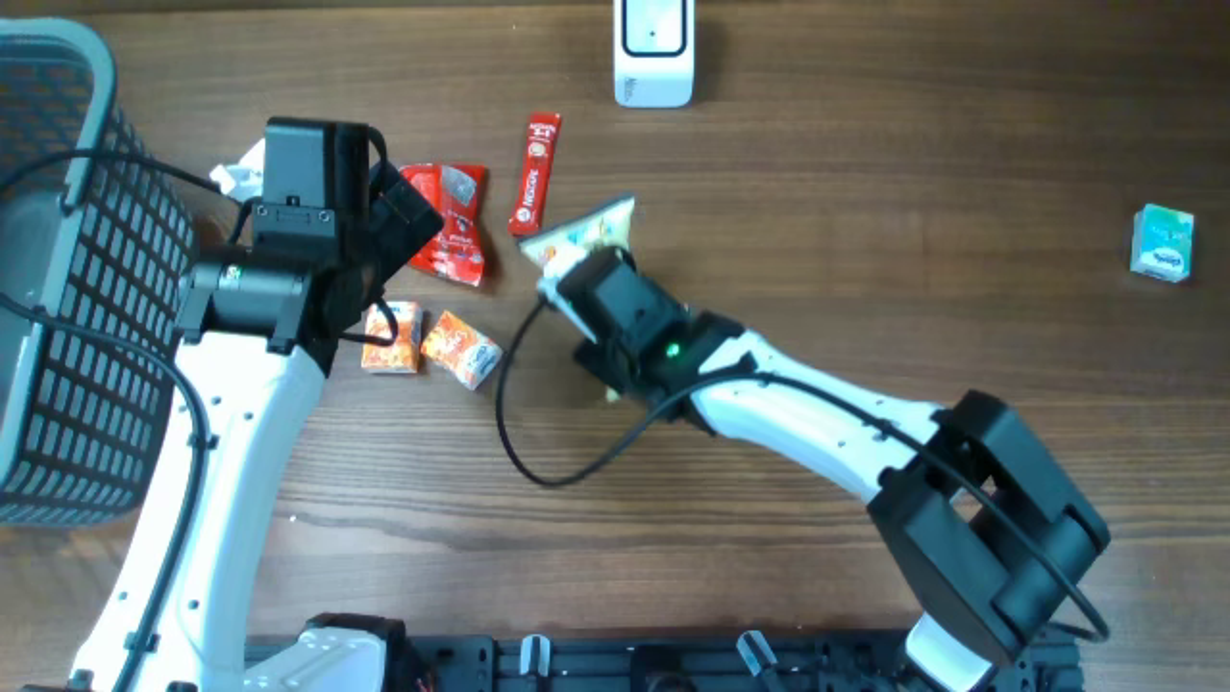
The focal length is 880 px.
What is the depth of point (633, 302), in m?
0.662
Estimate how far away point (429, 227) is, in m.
0.669
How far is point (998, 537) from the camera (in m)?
0.469
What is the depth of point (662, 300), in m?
0.671
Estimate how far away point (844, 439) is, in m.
0.498
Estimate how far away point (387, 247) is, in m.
0.648
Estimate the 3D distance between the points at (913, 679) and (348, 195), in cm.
55.8
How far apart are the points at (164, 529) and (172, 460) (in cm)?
3.5
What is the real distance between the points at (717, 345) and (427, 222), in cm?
24.0
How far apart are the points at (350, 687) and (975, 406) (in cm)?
46.6
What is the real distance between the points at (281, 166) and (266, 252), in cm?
6.2
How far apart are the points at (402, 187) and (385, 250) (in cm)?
5.1
